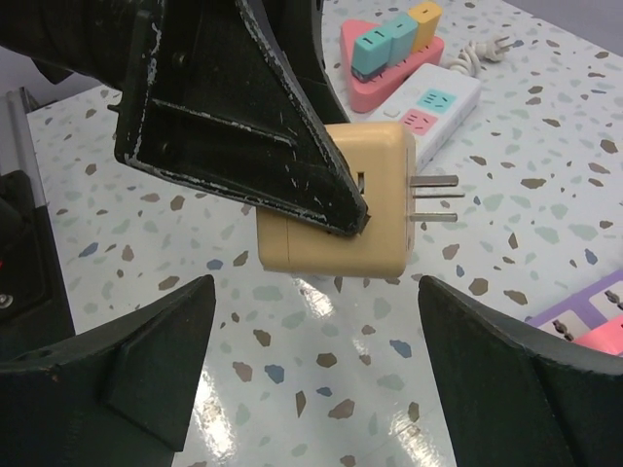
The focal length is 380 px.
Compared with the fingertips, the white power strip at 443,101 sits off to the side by 13.8 centimeters right.
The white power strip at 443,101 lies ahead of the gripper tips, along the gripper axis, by 30.5 centimeters.
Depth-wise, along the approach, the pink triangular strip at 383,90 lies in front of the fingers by 34.4 centimeters.
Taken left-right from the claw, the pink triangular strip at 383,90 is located 7.7 centimeters right.
